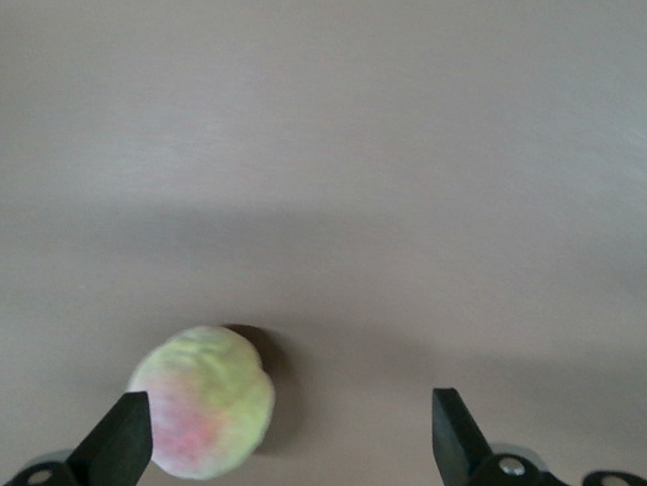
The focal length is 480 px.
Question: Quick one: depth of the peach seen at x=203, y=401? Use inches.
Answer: 9.5 in

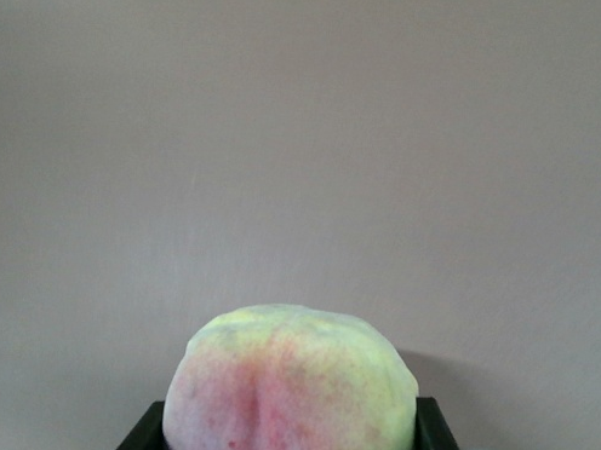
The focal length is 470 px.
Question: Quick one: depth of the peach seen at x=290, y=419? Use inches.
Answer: 4.6 in

